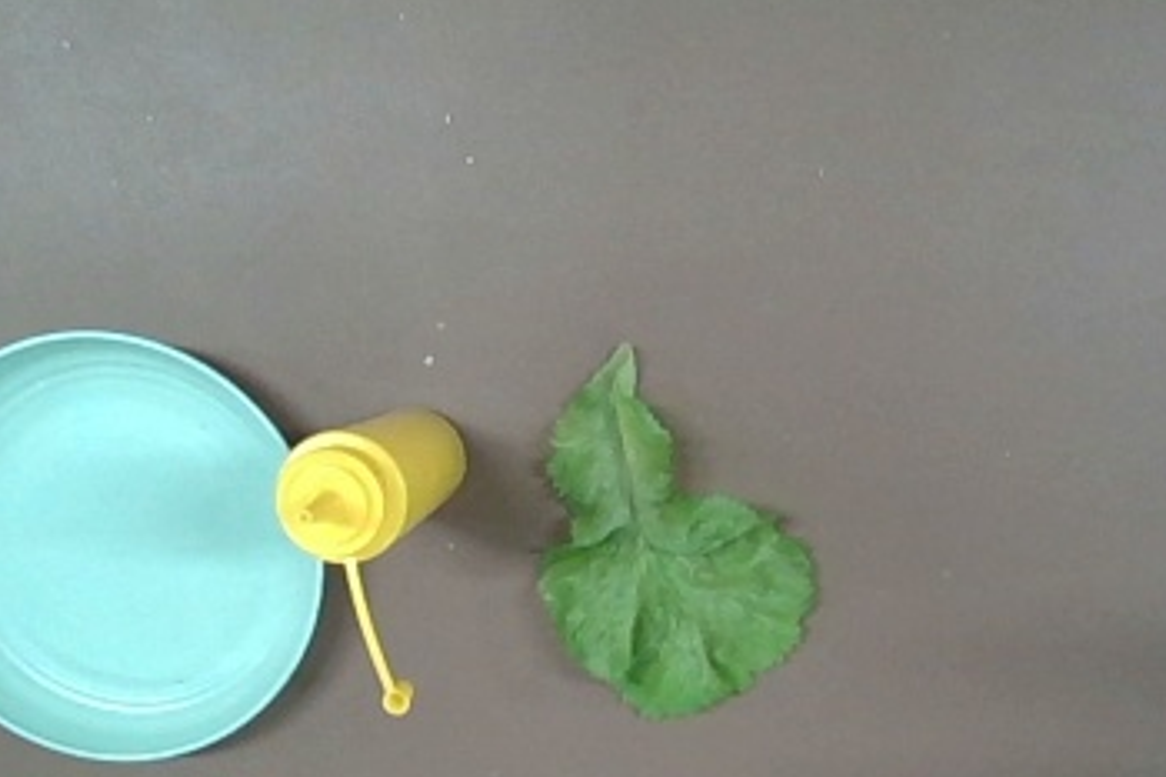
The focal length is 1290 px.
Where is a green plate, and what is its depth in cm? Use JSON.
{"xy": [28, 598], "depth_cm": 60.4}
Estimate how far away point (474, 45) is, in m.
0.559
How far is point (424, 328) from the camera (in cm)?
58.5
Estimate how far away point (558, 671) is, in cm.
61.8
